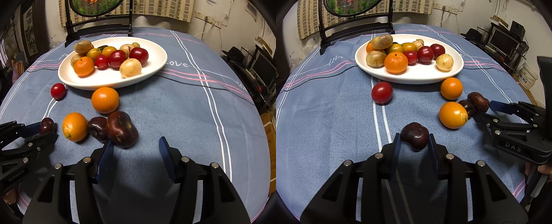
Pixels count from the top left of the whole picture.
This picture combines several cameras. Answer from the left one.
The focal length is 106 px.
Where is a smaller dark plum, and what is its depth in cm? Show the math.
Position in the image: (98, 128)
Edge pixels: (96, 116), (98, 141)
Apparent size = sqrt((98 - 96)^2 + (141 - 116)^2) = 25 px
Actual size ≈ 2.9 cm
Distance from the camera = focal length * actual size / apparent size = 106 * 2.9 / 25 = 12.3 cm
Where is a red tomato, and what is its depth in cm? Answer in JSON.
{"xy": [58, 90], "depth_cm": 15.3}
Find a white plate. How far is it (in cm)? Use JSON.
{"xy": [155, 51], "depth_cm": 23.7}
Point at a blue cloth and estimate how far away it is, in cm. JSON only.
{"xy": [180, 106], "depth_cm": 15.9}
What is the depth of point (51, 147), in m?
0.11
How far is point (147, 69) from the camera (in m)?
0.21
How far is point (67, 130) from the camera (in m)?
0.10
